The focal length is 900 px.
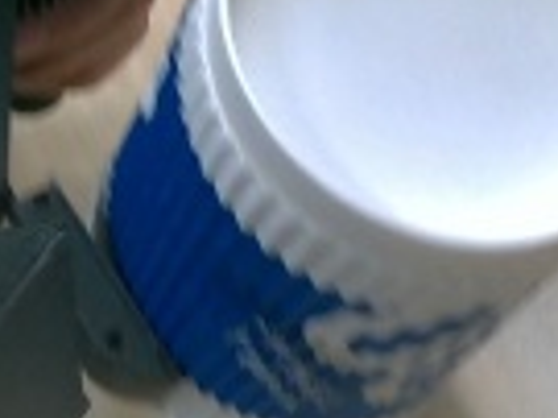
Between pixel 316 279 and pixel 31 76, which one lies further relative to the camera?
pixel 31 76

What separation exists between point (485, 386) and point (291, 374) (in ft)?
0.328

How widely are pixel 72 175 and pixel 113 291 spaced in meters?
0.195

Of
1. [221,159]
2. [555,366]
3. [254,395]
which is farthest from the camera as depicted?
[555,366]

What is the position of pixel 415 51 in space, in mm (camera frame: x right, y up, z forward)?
(18, 20, 114)

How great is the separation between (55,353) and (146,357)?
5.5cm

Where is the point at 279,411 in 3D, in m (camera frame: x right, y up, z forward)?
(0.000, -0.032, 0.142)

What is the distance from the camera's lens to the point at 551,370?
214 millimetres

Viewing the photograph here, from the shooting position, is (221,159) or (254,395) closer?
(221,159)

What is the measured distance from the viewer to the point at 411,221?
10.2 cm

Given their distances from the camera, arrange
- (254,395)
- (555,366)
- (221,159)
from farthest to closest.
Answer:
(555,366)
(254,395)
(221,159)

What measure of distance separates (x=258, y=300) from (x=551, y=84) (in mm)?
48

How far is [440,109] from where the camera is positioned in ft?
0.366

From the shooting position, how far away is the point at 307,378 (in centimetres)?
13.2

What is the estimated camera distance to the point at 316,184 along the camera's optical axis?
10.1 centimetres

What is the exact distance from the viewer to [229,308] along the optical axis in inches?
4.98

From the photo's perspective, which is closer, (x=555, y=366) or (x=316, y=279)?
(x=316, y=279)

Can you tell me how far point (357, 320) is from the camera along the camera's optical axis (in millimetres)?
117

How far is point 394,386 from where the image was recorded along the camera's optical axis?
0.445 feet

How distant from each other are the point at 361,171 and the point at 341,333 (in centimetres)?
2.6

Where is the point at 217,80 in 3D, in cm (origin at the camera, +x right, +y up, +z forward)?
(-0.7, 1.5, 10.8)

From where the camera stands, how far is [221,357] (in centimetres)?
13.6

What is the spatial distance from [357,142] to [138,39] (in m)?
0.129
